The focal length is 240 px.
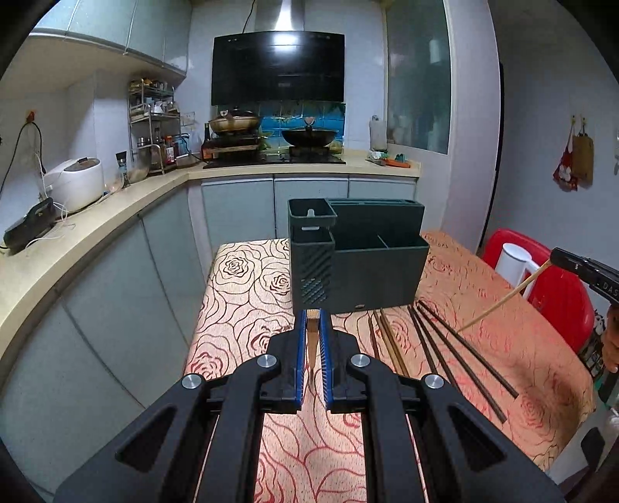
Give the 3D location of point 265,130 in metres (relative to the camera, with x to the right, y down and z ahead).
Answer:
(-0.292, -0.856, 1.446)

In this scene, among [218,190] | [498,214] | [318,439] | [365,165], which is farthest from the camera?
[498,214]

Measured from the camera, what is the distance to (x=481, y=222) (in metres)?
0.988

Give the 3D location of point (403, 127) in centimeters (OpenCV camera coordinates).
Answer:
(58.7, -80.5, 124.5)

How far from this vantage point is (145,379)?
57.4cm

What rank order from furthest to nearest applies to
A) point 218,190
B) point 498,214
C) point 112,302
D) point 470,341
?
point 498,214 → point 218,190 → point 112,302 → point 470,341

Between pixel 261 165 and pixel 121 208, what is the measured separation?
686mm

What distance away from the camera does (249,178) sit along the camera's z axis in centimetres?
107.7

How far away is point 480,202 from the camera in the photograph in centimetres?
93.5

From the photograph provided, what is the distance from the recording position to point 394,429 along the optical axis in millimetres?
45

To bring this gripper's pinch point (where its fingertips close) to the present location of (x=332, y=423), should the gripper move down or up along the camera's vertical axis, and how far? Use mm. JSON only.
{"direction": "down", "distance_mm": 146}

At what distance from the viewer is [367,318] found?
36.0 centimetres

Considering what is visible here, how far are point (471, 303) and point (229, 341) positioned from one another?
16.95 inches

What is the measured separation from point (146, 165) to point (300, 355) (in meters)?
1.427

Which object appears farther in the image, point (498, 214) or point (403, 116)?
point (498, 214)

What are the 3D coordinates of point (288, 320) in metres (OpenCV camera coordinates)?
(-0.032, 0.098, 0.357)

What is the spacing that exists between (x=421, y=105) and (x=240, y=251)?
3.895ft

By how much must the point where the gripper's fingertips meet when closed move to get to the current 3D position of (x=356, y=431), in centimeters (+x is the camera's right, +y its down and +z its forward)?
(5.1, 15.1, 7.1)

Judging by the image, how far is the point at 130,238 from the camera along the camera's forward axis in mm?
594

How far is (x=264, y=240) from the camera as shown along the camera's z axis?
590mm

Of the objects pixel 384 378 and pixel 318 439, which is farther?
pixel 318 439

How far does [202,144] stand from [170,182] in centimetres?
73.0

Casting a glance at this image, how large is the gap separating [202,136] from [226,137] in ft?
1.392

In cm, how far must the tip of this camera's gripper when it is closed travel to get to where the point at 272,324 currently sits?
23.4

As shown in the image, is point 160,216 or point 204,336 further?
point 160,216

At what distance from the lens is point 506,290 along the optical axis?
40.2 centimetres

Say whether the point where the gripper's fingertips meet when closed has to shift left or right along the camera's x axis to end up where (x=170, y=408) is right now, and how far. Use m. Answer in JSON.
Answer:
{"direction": "left", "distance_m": 0.039}
